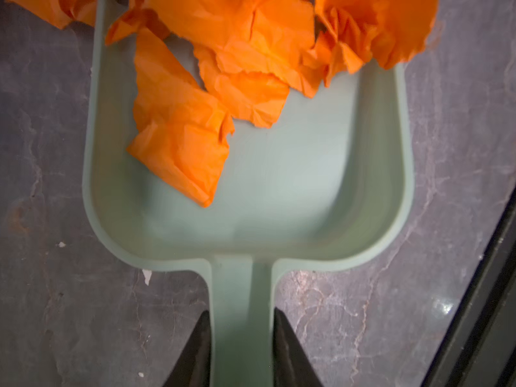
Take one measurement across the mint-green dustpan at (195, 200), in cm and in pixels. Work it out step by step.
Physical size ≈ 12.8 cm
Endpoints: (82, 175), (389, 244)
Size in pixels = √((389 − 82)² + (244 − 175)²) = 315 px
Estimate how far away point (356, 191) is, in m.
0.114
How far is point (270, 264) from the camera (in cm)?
8.4
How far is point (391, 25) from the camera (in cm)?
8.8
